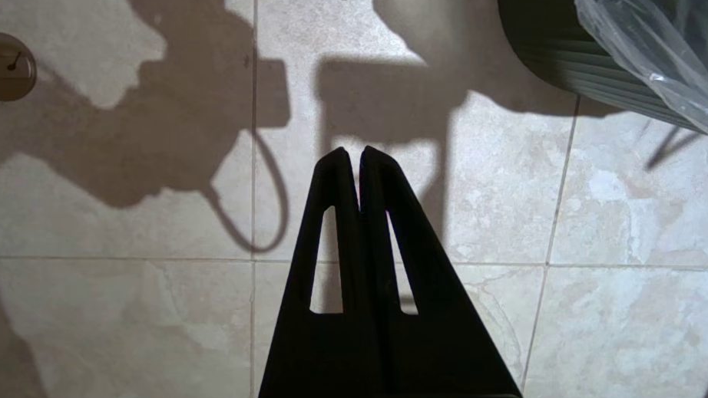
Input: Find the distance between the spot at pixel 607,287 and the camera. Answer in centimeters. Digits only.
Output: 55.8
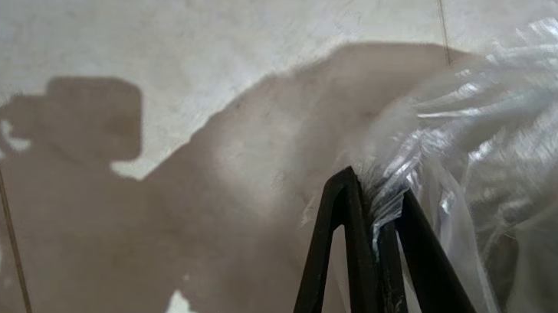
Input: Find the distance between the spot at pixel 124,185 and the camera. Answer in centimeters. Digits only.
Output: 31.0
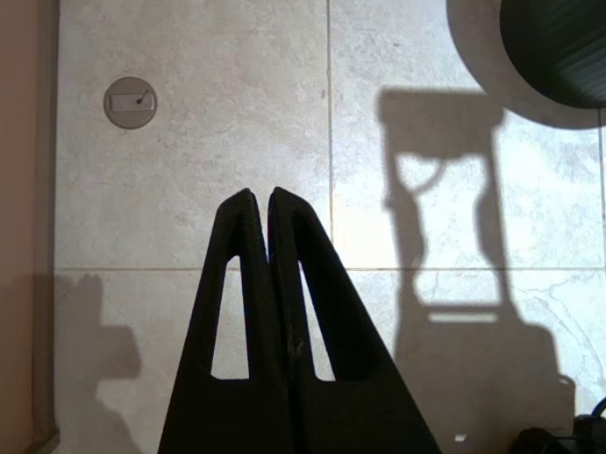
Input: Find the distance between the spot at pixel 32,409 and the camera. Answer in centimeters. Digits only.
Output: 53.2
